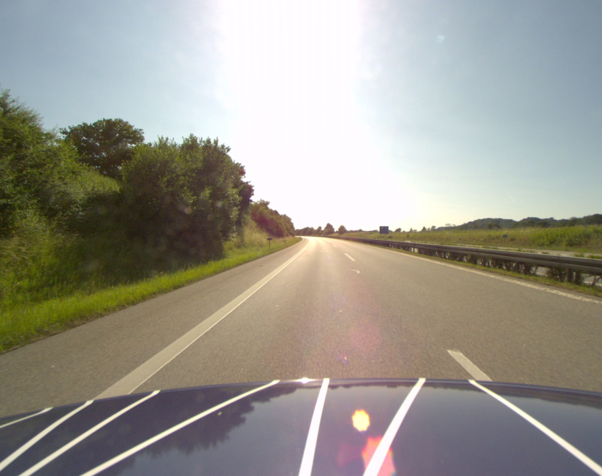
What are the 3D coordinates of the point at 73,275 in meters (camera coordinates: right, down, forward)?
(-7.73, 1.29, 10.56)

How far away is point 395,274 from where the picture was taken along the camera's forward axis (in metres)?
10.5

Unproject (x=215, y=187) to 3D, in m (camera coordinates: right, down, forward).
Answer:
(-5.76, -3.49, 20.31)

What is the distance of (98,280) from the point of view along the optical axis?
11.3 meters

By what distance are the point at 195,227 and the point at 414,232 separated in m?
69.0

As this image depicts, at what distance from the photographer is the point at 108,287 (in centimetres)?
1094

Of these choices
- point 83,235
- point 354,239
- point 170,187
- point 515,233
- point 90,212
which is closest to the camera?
point 83,235

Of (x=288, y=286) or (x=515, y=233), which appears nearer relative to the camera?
(x=288, y=286)

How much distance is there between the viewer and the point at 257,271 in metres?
13.3

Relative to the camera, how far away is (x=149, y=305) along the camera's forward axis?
750 cm

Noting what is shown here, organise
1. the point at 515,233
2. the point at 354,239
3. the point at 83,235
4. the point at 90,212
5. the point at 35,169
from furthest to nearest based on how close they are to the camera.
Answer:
the point at 354,239, the point at 515,233, the point at 90,212, the point at 83,235, the point at 35,169

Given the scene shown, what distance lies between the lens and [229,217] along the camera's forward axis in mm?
22914

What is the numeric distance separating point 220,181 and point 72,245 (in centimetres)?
1182

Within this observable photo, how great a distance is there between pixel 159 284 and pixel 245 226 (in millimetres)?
31621

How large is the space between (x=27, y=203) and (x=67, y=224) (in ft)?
6.05

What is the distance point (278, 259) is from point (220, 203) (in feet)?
19.4

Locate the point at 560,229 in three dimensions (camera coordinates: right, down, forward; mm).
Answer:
(28013, -909, 27924)

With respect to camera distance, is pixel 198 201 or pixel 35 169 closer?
pixel 35 169

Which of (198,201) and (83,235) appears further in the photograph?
(198,201)

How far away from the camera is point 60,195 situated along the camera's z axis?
13.2m

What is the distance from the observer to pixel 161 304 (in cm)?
762

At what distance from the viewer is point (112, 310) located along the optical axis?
22.8 feet

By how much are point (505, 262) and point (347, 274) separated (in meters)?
5.52
